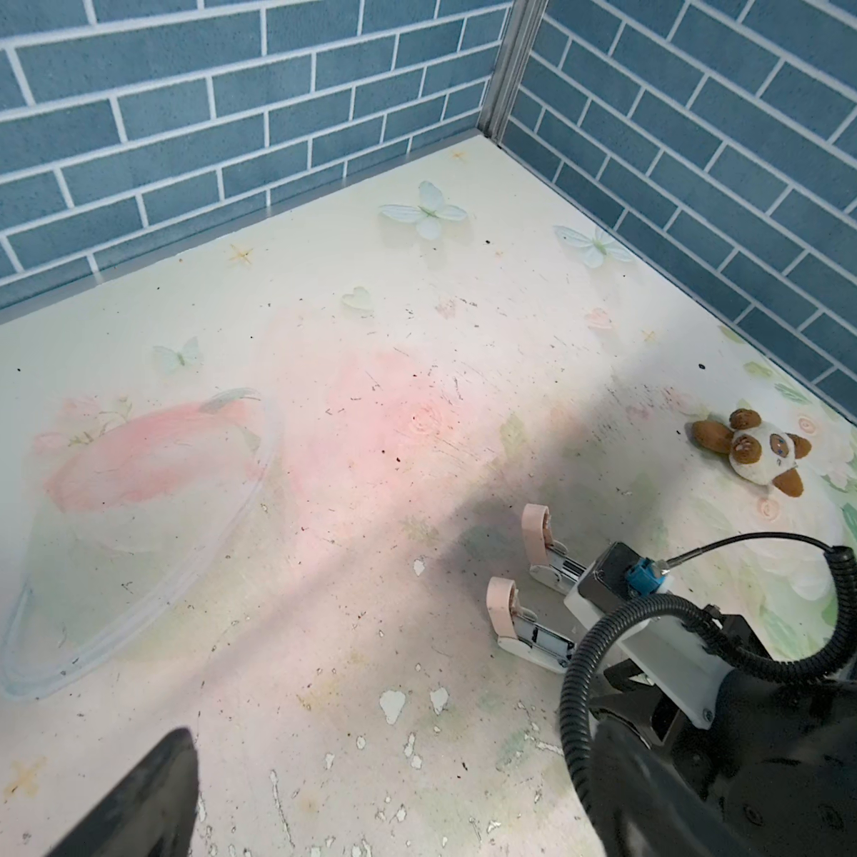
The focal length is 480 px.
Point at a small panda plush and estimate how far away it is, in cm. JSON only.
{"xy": [763, 450], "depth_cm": 48.2}
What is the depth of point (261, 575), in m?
0.37
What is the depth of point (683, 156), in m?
0.63
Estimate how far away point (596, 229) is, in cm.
67.7
